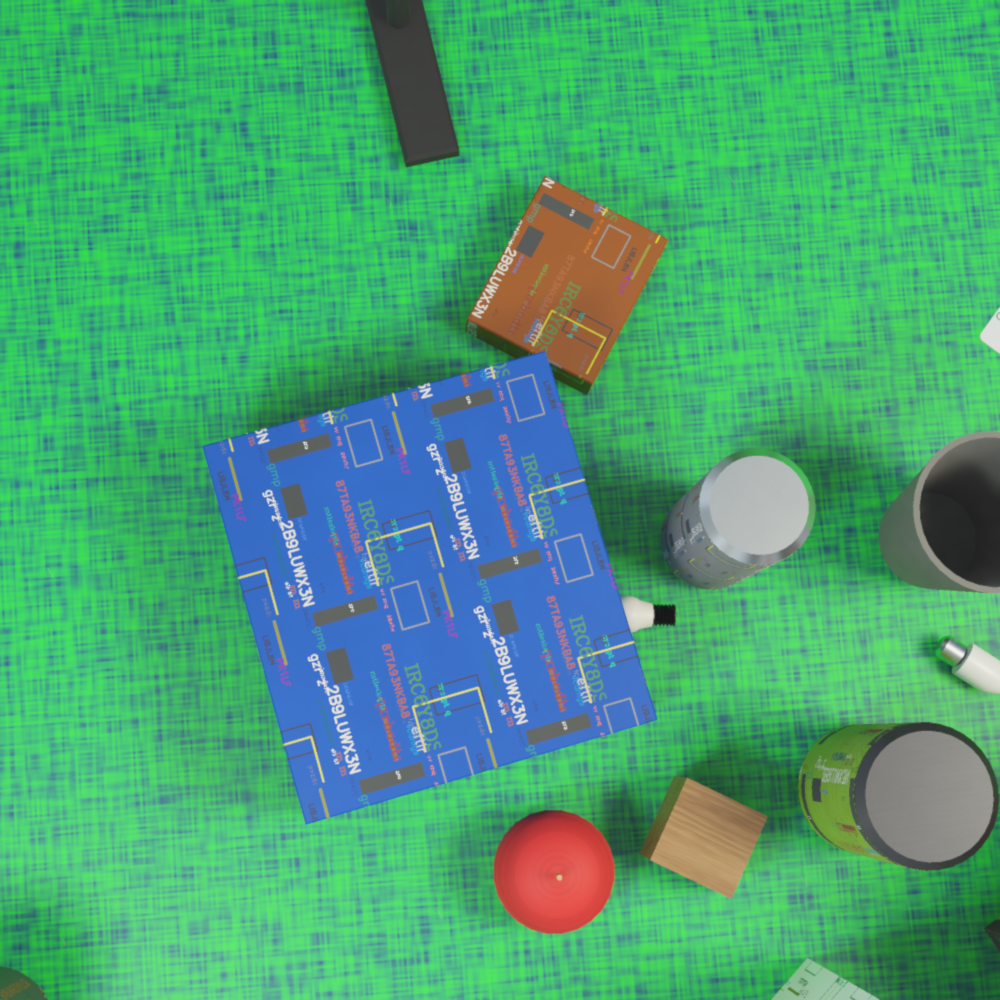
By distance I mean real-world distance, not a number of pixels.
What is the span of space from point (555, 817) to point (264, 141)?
394 mm

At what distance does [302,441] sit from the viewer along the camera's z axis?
77.9 cm

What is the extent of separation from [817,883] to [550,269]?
1.140 ft

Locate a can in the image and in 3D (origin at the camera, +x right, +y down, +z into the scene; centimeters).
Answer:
(738, 520), at (10.7, 0.9, 73.3)

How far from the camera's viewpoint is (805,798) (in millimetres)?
829

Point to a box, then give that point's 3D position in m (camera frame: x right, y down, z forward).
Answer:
(427, 586), at (-0.034, 0.041, 0.772)

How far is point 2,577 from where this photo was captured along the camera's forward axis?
84.8cm

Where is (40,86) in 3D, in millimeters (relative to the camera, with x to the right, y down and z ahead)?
(-250, -225, 888)

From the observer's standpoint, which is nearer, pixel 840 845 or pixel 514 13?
pixel 840 845

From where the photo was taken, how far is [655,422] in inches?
34.45

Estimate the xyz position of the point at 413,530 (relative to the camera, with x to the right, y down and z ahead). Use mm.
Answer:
(-41, 14, 775)

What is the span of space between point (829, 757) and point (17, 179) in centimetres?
52.2

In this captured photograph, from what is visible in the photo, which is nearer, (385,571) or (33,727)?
(385,571)

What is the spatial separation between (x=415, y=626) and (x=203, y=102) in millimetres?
326

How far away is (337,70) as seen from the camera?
0.896 m

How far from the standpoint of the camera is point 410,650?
0.767 metres

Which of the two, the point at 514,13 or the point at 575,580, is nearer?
the point at 575,580

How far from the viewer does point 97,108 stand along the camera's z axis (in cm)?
88.7

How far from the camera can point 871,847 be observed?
73.9cm
